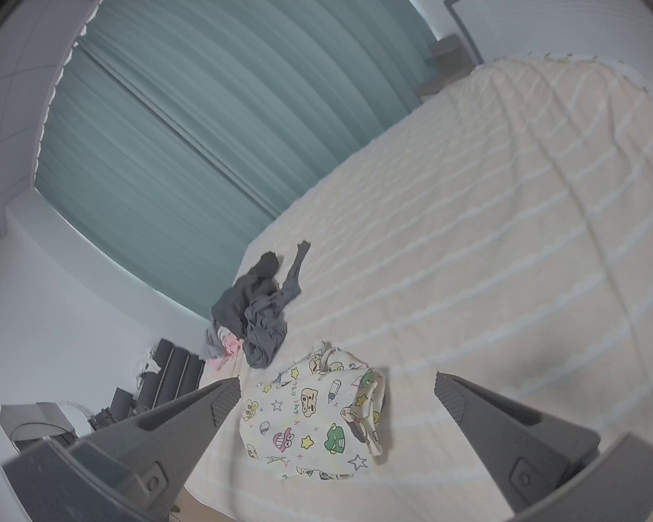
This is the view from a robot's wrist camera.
### Checking: how far is the spot at pixel 405,377 from my camera right now? I need it in m. Return JSON.
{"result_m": 0.266}

### Please identify which of the spot at pixel 420,458 and the spot at pixel 218,110 is nearest the camera. Return JSON.
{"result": "spot at pixel 420,458"}

### farther from camera: the spot at pixel 311,302 than the spot at pixel 451,265? Return JSON.
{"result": true}

### For this image, is the camera closer to the spot at pixel 472,224 or not, when compared with the spot at pixel 428,212? Return JSON.
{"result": true}

